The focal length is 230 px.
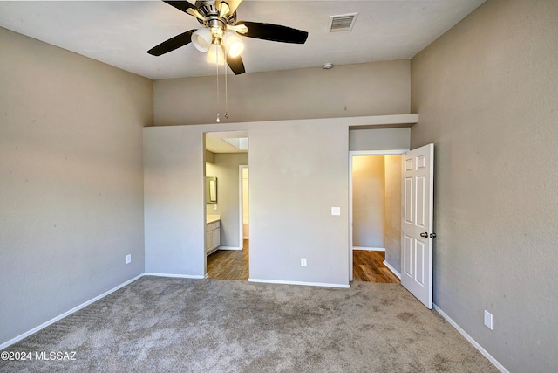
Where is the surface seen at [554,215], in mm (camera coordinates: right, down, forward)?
(1824, 191, 1525)

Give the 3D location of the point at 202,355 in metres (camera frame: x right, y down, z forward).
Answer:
(-0.68, 1.50, 2.04)

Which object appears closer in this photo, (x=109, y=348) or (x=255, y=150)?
(x=109, y=348)

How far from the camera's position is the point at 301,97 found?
3.67 metres

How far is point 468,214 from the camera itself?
2.26 m

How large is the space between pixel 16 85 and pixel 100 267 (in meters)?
2.26

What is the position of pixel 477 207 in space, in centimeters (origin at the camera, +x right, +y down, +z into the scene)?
(186, 20, 215)

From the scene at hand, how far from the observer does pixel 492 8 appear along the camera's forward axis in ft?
6.62

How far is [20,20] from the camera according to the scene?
2.19m

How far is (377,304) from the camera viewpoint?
2.89 metres

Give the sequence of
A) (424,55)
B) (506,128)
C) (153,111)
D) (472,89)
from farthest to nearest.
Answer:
(153,111), (424,55), (472,89), (506,128)

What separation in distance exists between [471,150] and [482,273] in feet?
3.76

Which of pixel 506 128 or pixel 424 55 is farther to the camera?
pixel 424 55

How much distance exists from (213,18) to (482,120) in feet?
8.10

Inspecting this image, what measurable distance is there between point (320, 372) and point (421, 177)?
2.40 metres

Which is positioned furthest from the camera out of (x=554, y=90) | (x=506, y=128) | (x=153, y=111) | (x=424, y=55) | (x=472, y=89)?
(x=153, y=111)

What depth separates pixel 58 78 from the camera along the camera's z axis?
2.66m

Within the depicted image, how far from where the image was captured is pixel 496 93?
6.44 ft

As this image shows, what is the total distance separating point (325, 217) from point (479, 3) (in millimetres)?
2724

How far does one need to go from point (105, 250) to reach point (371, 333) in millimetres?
3483

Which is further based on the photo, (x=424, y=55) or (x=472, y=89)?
(x=424, y=55)

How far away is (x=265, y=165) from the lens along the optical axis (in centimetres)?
347

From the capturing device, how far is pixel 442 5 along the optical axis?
2.18 m
